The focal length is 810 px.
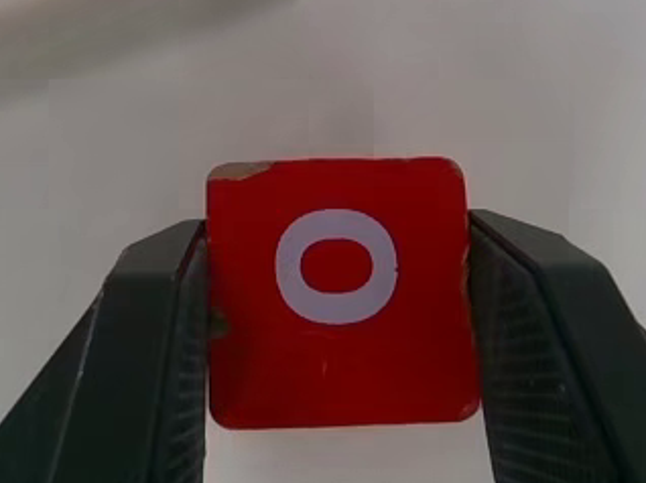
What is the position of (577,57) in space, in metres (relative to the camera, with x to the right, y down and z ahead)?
(0.040, -0.029, 0.124)

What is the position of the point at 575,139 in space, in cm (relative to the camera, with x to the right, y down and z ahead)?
(3.9, -1.6, 12.3)

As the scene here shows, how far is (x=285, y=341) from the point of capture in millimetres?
93

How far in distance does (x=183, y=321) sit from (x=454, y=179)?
38 millimetres

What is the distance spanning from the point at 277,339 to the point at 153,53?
4.9cm

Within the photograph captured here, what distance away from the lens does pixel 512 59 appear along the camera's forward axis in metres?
0.123

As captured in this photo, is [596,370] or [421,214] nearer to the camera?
[596,370]

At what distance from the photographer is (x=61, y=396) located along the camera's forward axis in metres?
0.066

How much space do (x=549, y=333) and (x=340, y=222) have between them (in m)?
0.031

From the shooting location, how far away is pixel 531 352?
2.95 inches

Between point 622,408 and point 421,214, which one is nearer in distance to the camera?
point 622,408

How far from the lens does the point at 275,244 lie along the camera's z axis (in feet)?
0.306

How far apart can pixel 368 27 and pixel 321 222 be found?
4.1cm

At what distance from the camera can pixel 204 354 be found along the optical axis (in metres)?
0.088

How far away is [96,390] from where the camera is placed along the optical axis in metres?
0.065

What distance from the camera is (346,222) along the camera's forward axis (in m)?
0.094

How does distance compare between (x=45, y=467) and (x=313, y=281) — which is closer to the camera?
(x=45, y=467)

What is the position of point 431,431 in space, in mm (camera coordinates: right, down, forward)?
(13, 23, 99)

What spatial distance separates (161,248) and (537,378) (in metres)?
0.040

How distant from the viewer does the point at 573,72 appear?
0.124m

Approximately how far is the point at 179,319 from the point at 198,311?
0.010m
